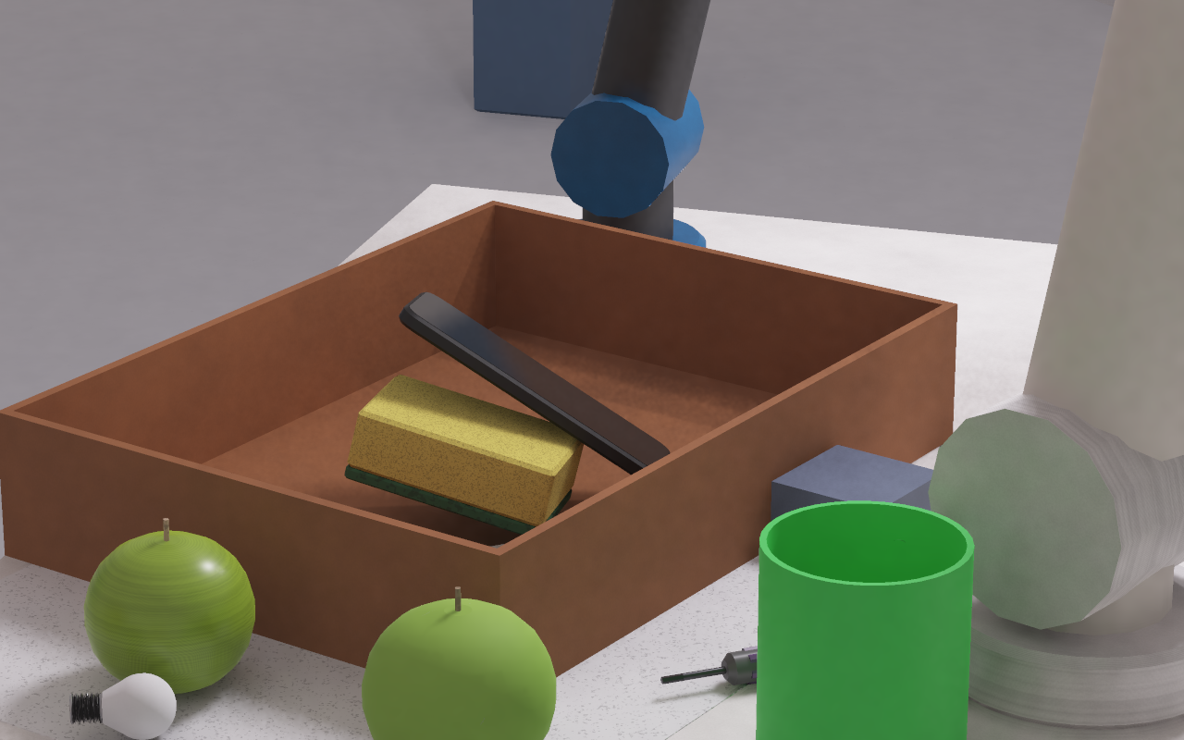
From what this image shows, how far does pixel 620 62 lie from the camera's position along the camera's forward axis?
6.885 ft

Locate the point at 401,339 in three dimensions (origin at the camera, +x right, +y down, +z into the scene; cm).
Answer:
(-10.4, -1.7, 203.7)

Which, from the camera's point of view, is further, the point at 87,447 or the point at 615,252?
the point at 615,252

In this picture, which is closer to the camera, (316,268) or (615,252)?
(615,252)

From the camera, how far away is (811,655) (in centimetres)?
155.2

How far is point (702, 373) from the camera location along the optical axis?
2.033 meters

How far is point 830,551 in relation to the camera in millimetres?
1621

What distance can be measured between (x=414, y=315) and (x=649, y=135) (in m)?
0.329

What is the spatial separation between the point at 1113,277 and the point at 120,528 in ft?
1.617

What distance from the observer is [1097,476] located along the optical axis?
1588 mm

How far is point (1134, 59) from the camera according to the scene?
153.9 cm

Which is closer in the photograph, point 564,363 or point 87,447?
point 87,447

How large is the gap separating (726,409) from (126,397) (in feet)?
1.089

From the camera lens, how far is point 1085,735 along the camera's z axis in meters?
1.629

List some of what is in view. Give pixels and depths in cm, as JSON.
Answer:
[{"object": "sponge", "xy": [463, 455], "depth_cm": 177.8}, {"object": "bulb", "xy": [129, 707], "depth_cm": 160.7}]

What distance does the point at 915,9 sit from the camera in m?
5.164

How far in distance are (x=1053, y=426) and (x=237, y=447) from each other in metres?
0.512

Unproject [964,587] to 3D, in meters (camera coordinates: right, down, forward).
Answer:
(0.156, 0.091, 1.559)
